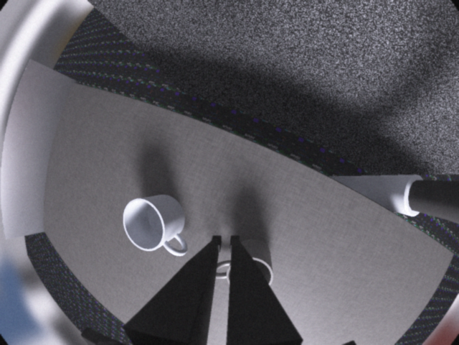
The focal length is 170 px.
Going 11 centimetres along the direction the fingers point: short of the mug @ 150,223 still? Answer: Yes
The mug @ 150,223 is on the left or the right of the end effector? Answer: Left
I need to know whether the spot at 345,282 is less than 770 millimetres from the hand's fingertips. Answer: Yes
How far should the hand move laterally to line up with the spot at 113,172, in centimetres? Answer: Left: 28 centimetres
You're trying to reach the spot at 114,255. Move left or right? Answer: Left
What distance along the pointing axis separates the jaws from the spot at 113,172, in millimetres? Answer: 212 millimetres
